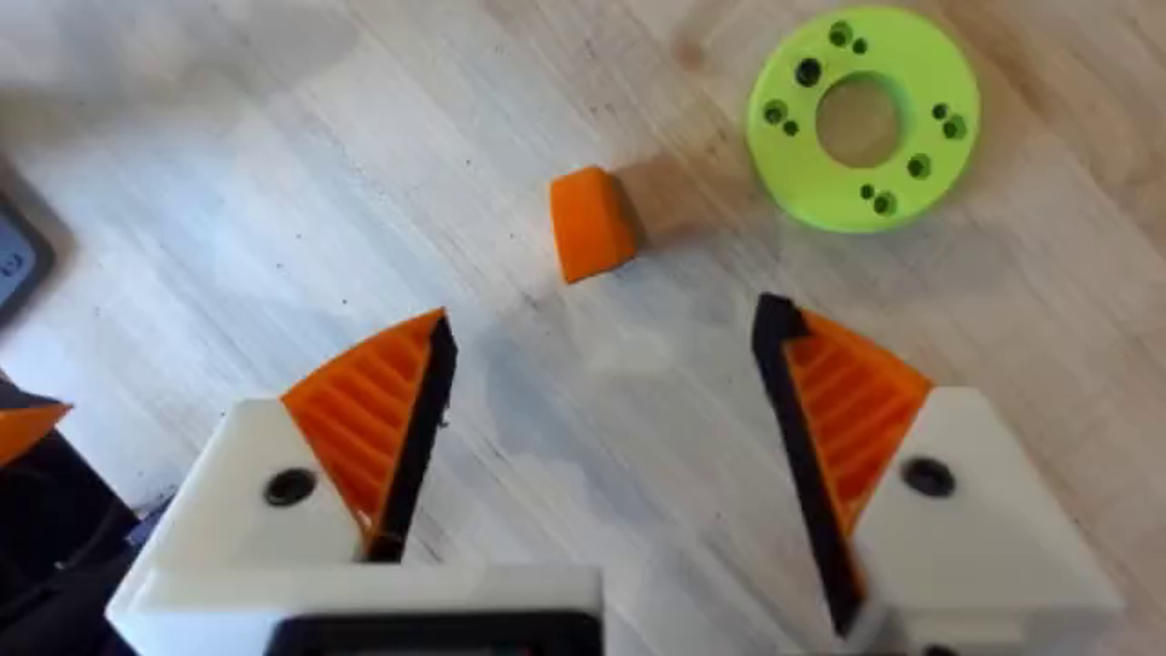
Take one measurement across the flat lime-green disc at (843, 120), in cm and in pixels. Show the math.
Physical size ≈ 9.0 cm
Opposite edges: (749, 120), (979, 120)
Size in the image = 979 - 749 = 230 px
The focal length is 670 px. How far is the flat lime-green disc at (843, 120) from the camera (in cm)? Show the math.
Distance = focal length * physical size / size in the image = 670 * 9.0 / 230 = 26.2 cm
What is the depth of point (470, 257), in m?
0.314
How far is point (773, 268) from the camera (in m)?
0.298
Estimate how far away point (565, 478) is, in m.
0.318
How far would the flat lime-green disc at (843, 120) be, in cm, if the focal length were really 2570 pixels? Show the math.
Distance = focal length * physical size / size in the image = 2570 * 9.0 / 230 = 100.6 cm
